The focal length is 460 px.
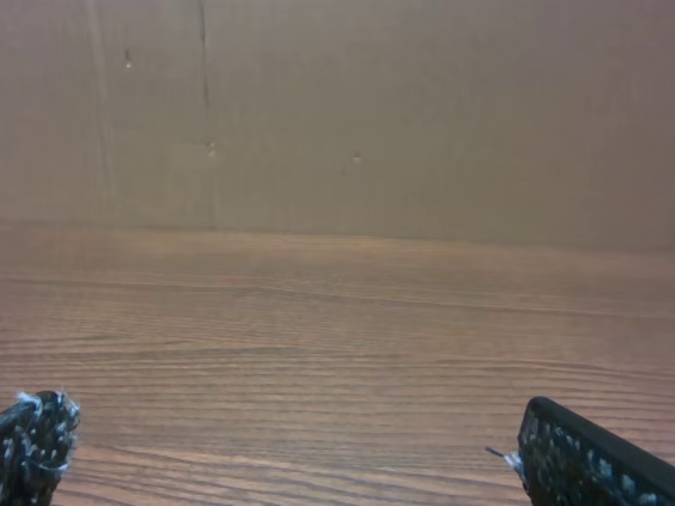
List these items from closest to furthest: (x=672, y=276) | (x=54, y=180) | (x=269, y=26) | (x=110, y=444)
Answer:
(x=110, y=444), (x=269, y=26), (x=672, y=276), (x=54, y=180)

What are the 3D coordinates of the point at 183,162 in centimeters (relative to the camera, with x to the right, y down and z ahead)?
(-20.6, -12.1, 59.3)

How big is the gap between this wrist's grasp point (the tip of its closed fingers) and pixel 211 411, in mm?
265

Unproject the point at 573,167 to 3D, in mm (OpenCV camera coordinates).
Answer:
(292, -106, 591)

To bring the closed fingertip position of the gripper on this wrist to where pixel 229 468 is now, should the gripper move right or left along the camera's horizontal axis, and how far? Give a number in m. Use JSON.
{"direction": "left", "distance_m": 0.062}

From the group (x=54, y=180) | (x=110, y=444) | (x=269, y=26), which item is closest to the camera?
(x=110, y=444)

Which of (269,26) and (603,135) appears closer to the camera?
(269,26)

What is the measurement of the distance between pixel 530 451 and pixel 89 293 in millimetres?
484

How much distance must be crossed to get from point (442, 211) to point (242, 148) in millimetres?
276

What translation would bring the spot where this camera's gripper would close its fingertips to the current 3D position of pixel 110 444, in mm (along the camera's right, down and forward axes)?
(-147, 97, 204)

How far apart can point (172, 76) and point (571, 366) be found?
53.3cm

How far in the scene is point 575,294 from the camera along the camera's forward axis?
0.517 metres

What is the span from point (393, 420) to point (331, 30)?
42.9 cm

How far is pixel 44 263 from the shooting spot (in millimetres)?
524

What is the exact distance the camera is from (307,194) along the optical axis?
2.001ft

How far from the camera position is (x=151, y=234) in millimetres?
614

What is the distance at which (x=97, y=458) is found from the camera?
0.287m

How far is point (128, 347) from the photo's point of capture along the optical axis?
1.283 ft

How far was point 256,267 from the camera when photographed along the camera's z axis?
1.761 ft

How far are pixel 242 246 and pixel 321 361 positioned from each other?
0.248 metres

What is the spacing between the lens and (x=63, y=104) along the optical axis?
0.563 m

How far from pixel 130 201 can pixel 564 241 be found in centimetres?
59.6

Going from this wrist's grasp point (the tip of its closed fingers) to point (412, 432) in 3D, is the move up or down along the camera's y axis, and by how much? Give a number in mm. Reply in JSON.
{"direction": "down", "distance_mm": 92}

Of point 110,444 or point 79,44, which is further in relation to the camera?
point 79,44

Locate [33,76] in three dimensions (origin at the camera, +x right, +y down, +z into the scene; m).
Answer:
(-0.390, -0.226, 0.549)

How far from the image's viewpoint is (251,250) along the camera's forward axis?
0.580 meters

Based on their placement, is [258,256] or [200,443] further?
[258,256]
